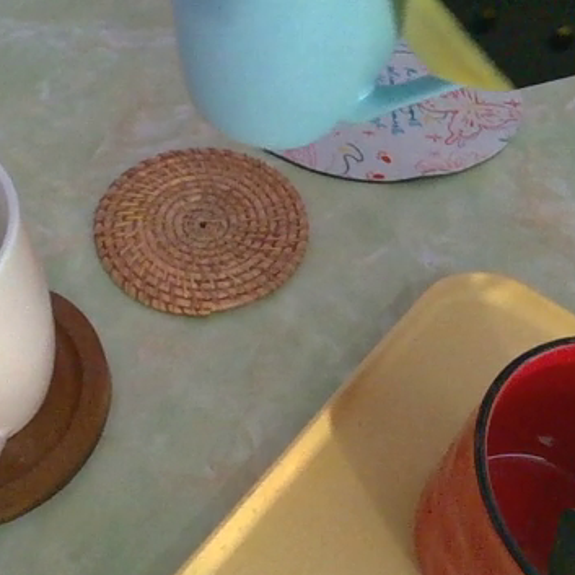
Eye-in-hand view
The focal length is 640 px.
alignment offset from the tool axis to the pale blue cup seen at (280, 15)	right by 1 cm; up by 6 cm
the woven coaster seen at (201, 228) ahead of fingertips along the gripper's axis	23 cm
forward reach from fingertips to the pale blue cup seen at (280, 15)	11 cm
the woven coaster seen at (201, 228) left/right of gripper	left
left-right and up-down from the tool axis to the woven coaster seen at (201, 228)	left by 2 cm; down by 5 cm
